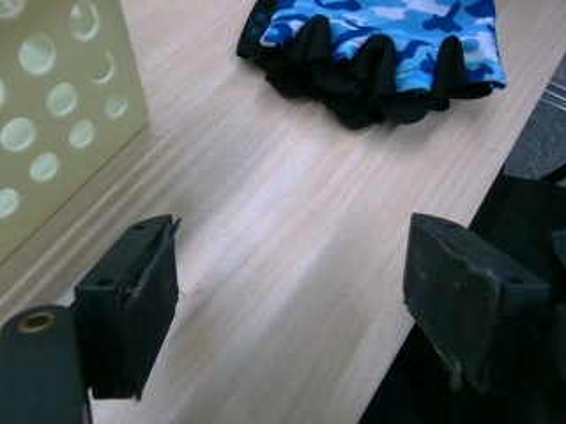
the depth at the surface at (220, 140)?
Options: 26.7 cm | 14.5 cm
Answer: 14.5 cm
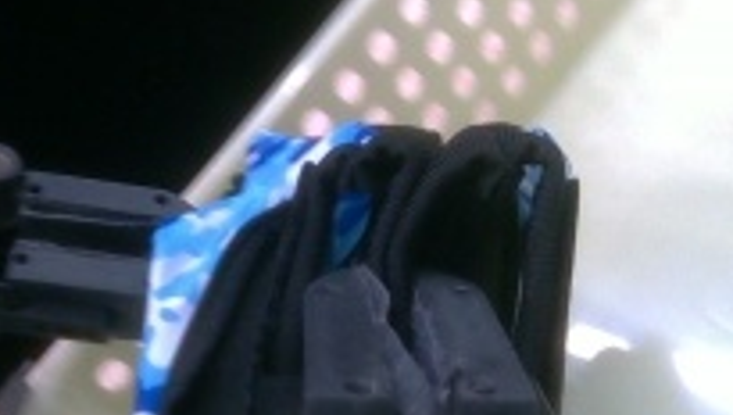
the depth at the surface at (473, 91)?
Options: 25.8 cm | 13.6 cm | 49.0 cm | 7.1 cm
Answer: 25.8 cm
